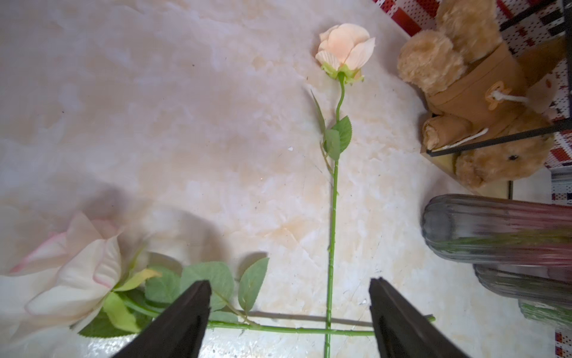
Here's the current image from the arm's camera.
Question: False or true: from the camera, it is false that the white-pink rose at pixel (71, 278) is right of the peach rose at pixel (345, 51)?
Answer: true

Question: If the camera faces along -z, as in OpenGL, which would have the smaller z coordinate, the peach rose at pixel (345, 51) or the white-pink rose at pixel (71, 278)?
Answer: the peach rose

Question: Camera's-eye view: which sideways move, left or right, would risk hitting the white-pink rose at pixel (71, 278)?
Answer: left

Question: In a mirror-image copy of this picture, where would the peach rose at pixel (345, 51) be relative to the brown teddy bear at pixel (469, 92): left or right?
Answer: right

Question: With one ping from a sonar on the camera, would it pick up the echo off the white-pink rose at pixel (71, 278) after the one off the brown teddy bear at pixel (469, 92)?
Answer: no

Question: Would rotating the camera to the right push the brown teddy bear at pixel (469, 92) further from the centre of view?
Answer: no

